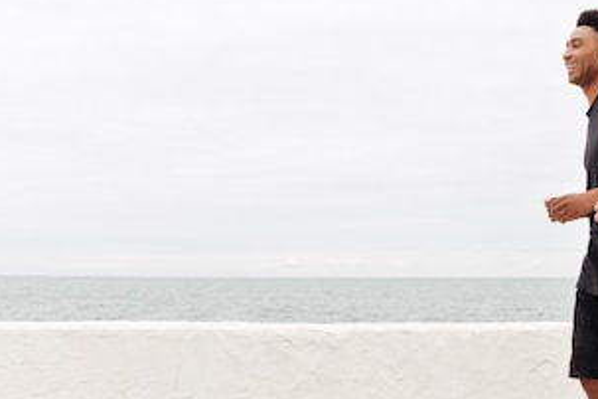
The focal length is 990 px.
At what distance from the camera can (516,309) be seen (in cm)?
7492

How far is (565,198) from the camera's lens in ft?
10.5

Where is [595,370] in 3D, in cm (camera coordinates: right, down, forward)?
(101, 59, 332)

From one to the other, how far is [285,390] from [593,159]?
7.09 ft

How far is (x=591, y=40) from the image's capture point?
344cm

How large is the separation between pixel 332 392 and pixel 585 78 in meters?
2.16

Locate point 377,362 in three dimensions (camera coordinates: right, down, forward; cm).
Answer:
(39, 80, 488)

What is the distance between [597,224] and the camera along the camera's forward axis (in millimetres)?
3256

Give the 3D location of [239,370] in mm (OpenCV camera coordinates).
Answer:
(-280, 827, 4909)

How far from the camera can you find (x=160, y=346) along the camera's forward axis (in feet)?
16.1

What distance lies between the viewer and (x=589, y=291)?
10.8 ft

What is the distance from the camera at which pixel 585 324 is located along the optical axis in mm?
3354

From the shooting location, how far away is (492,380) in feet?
15.9

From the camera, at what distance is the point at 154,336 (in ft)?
16.2
